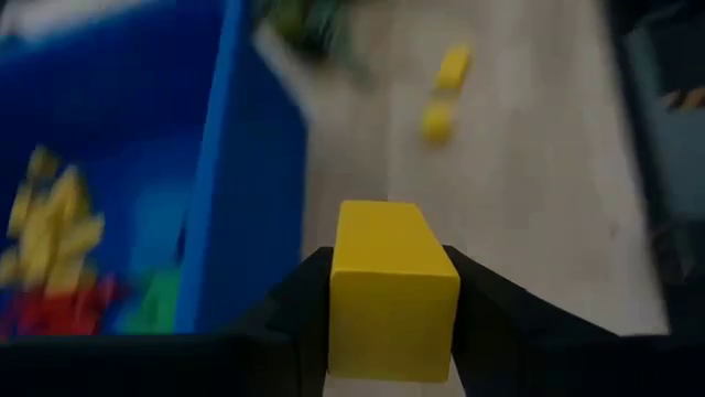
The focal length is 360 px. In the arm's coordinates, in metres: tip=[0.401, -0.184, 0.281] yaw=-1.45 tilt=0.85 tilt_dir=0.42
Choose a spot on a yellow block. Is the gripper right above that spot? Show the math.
Yellow block: at (393, 289)
Spot straight below the gripper: (387, 263)
Offset right in the image ≈ 0.007 m
Offset up in the image ≈ -0.014 m
Image right, in the arm's axes = (cos(yaw), sin(yaw)) = (cos(-1.45), sin(-1.45)) = (0.121, -0.993)
Image up, in the arm's axes = (-sin(yaw), cos(yaw)) = (0.993, 0.121)
Move = offset right × image right + offset up × image up = 0.007 × (0.121, -0.993) + (-0.014) × (0.993, 0.121) = (-0.013, -0.009) m
Goal = tip + move = (0.401, -0.184) + (-0.013, -0.009) = (0.388, -0.193) m
Length of the move = √((-0.013)² + (-0.009)²) = 0.016 m
Lined up (within 0.02 m)? 0.016 < 0.02, so yes
